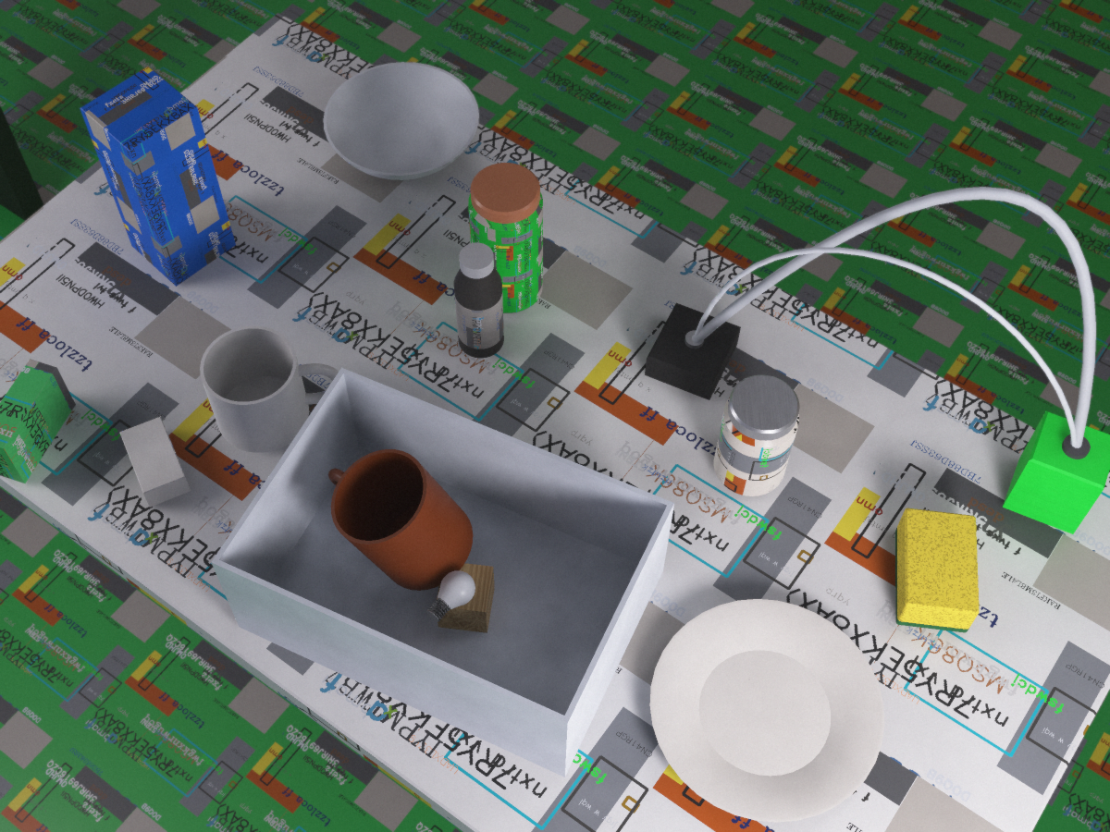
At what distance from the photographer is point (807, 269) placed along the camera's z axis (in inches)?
99.37

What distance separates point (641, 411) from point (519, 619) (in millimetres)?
236

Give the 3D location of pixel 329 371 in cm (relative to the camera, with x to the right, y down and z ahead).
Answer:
(-19.8, -3.9, 125.0)

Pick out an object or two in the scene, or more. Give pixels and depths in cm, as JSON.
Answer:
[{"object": "bottle", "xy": [478, 302], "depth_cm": 126.5}]

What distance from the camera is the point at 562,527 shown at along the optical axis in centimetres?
122.9

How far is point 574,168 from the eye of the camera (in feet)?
8.684

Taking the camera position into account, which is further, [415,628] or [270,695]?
[270,695]

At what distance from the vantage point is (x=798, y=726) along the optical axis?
1.143m

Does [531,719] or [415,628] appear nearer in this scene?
[531,719]

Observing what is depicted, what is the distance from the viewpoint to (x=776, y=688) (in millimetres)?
1160

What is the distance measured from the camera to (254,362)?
129.9cm

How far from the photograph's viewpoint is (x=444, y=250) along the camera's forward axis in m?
1.407

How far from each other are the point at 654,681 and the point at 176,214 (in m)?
0.611

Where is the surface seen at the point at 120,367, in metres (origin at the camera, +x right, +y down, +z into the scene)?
(-0.405, -0.045, 1.328)

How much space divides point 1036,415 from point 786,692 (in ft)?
4.494

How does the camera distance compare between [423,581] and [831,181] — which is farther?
[831,181]

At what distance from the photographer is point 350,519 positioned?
3.747 ft

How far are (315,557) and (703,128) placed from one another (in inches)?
66.94
